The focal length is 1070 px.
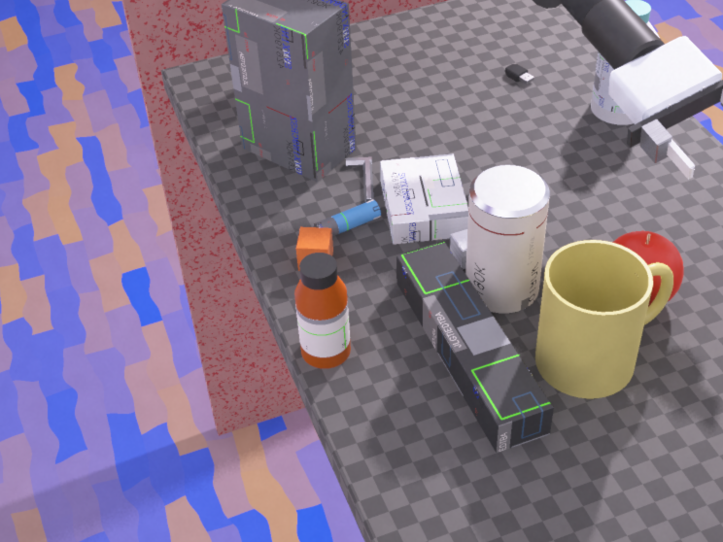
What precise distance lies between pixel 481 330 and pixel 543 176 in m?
0.256

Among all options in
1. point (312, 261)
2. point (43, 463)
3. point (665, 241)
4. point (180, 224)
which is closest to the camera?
point (312, 261)

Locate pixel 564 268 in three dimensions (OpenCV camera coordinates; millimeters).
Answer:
(166, -2, 874)

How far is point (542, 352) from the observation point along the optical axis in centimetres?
87.7

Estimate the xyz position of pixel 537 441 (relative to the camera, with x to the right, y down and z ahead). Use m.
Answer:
(0.140, 0.135, 0.847)

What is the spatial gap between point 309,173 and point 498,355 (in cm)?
32.0

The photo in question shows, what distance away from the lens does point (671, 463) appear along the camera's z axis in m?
0.828

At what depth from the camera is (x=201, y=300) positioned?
1.724 meters

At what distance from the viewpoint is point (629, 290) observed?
0.874 meters

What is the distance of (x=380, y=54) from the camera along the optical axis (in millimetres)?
1245

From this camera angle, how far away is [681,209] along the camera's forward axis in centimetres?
103.5

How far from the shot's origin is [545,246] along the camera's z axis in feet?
3.298

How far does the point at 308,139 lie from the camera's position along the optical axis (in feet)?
3.444

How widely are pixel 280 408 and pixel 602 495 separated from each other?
4.009 ft

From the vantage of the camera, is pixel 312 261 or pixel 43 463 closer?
pixel 312 261

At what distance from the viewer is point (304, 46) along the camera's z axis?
3.184ft

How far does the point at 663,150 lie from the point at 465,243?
0.630 feet

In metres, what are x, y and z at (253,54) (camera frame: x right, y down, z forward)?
(-0.104, -0.208, 1.023)

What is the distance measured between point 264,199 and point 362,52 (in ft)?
0.907

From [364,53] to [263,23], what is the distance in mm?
279

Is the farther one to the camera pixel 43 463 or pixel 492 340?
pixel 43 463

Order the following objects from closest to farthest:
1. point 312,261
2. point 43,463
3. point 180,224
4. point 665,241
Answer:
point 312,261, point 665,241, point 180,224, point 43,463
